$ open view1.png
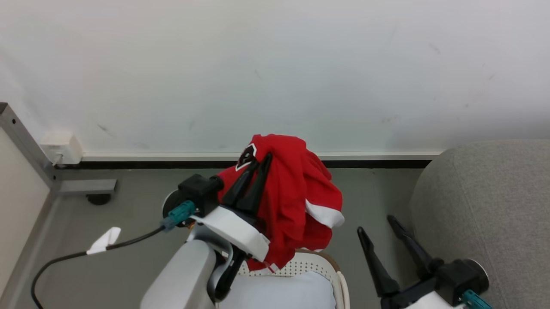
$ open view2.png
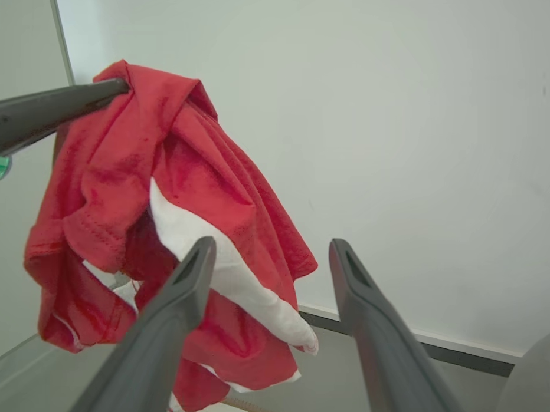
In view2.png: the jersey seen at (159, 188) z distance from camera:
15.8 centimeters
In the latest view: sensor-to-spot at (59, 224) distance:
15.3 centimeters
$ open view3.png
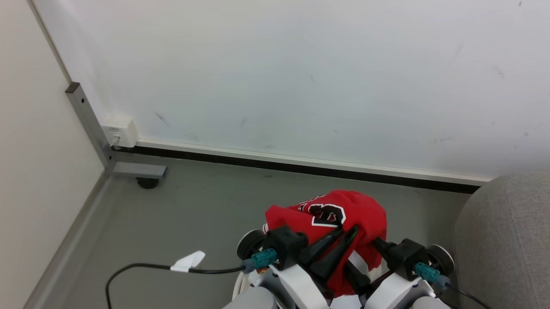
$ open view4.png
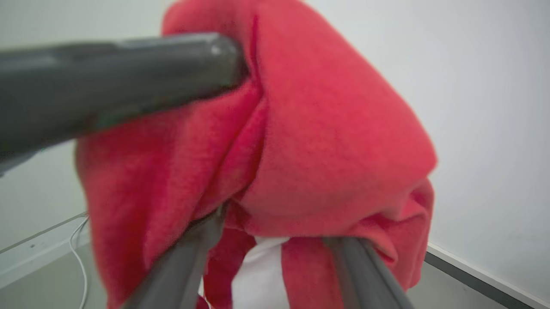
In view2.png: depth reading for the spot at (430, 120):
53.2 centimeters
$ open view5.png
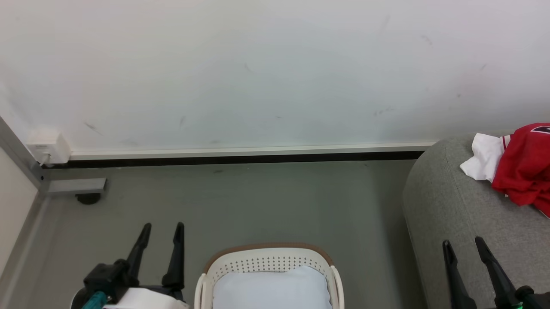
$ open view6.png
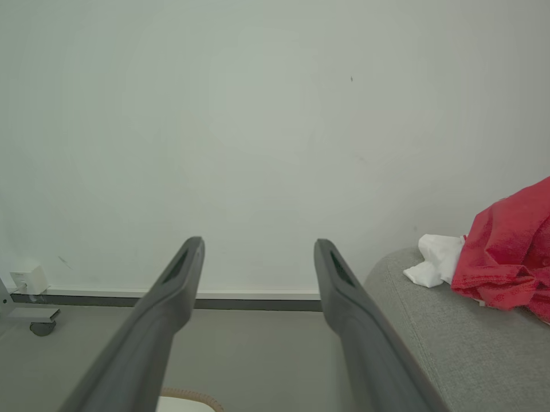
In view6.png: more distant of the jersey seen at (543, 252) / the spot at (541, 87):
the spot at (541, 87)
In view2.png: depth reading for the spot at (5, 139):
14.7 centimeters
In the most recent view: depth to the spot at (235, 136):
64.6 centimeters
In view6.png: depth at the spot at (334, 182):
65.7 centimeters
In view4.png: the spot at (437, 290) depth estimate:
51.5 centimeters
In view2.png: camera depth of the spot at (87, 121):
17.5 centimeters
